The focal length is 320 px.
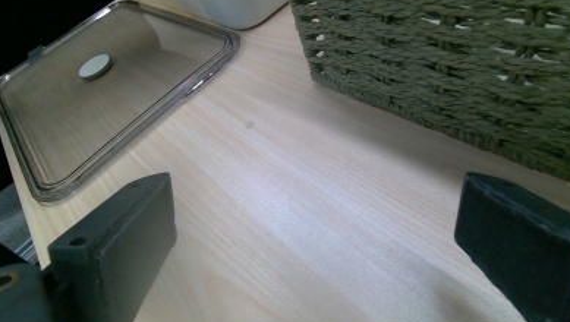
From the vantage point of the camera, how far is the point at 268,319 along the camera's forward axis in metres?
0.132

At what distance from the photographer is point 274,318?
0.131m

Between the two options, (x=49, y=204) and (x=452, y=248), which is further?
(x=49, y=204)

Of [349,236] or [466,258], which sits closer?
[466,258]

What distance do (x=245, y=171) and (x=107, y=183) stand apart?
0.346 feet

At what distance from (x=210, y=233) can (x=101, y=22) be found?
40.0cm

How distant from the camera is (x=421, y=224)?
13.5 centimetres

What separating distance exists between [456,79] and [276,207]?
0.101m

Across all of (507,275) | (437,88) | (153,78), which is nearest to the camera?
(507,275)

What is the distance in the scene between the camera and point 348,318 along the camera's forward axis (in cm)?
12.3

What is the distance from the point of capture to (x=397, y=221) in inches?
5.49

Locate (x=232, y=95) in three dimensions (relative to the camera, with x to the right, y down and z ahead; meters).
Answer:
(-0.039, -0.048, 0.235)

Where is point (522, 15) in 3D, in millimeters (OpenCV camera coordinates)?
(75, -46, 99)

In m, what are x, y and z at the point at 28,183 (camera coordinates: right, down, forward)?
(-0.193, 0.017, 0.238)

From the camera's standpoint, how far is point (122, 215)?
0.225ft

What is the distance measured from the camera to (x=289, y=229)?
154 mm

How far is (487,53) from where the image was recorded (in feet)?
0.378

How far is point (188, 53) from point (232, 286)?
22.5 centimetres

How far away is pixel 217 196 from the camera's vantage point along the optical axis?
0.594 feet

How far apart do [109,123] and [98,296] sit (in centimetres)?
24.1

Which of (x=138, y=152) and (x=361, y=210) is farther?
(x=138, y=152)

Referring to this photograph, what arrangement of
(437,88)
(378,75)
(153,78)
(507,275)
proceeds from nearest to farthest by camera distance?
(507,275)
(437,88)
(378,75)
(153,78)
